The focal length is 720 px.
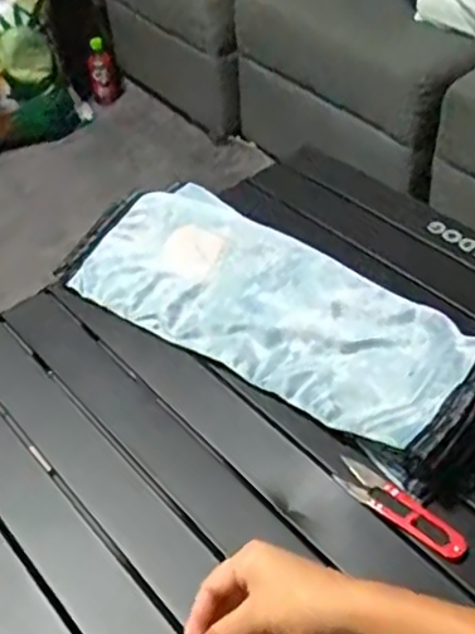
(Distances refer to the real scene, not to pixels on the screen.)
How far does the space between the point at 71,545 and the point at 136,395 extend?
157mm

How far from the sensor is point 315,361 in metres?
0.66

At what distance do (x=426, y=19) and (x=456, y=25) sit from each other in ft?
0.20

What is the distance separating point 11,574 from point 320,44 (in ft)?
3.72

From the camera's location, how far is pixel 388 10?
1.29 m

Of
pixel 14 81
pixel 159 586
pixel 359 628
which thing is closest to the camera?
pixel 359 628

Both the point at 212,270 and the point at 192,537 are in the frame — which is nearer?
the point at 192,537

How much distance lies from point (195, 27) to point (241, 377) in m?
1.13

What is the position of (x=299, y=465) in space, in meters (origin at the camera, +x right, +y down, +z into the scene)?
(0.053, 0.128, 0.611)

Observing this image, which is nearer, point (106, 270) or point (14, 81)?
point (106, 270)

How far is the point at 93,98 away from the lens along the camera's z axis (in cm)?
188.8

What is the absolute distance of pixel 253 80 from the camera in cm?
153.7

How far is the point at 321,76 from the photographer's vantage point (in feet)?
4.53

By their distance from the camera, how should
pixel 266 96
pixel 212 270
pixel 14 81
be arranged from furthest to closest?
pixel 14 81 > pixel 266 96 > pixel 212 270

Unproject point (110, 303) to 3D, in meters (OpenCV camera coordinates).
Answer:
(-0.134, -0.014, 0.750)

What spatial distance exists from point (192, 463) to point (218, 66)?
117.1 cm

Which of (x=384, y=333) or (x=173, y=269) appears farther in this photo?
(x=173, y=269)

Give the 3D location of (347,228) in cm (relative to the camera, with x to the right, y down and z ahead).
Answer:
(12.8, -10.2, 84.0)

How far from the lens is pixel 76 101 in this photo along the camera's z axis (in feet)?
6.03

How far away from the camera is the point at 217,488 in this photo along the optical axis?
60.1 centimetres

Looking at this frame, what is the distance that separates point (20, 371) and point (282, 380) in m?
0.26

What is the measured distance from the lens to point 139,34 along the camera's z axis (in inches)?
67.61

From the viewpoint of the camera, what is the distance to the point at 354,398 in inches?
24.44
